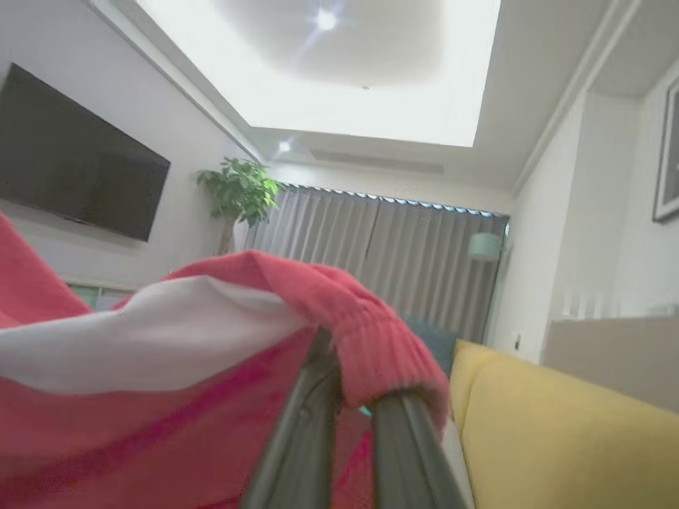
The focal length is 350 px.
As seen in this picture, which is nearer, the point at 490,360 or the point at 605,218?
the point at 490,360

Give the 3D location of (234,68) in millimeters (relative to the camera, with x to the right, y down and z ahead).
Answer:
(-893, -1584, 3108)

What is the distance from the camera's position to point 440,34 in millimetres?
2180

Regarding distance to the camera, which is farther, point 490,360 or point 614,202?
point 614,202

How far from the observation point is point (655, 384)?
76.6 cm

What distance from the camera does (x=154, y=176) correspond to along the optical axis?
2.96 m

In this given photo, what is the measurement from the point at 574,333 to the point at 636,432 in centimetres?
101.2

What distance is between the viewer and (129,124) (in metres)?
2.74

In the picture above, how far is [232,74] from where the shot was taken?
3201mm

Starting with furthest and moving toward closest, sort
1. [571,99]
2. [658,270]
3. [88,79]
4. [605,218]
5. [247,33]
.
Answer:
[247,33] → [88,79] → [571,99] → [605,218] → [658,270]

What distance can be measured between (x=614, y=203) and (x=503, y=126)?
130.1 cm

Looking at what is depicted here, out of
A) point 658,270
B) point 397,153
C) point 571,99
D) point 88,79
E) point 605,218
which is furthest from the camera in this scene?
point 397,153

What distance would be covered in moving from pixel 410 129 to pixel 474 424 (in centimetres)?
272.6

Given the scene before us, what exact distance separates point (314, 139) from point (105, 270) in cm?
241.5

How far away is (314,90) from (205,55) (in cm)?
90.7

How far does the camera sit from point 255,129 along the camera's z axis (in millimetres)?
4026

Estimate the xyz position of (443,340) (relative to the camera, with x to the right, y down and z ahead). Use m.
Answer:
(0.859, 0.708, 2.795)

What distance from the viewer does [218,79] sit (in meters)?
3.16

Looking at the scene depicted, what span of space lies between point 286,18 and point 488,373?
8.132 feet

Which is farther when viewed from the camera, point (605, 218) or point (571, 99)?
point (571, 99)

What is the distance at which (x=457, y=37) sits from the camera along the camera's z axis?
85.02 inches

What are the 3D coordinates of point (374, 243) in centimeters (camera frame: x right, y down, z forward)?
(41.1, -12.4, 409.5)

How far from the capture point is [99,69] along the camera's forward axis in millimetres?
2469
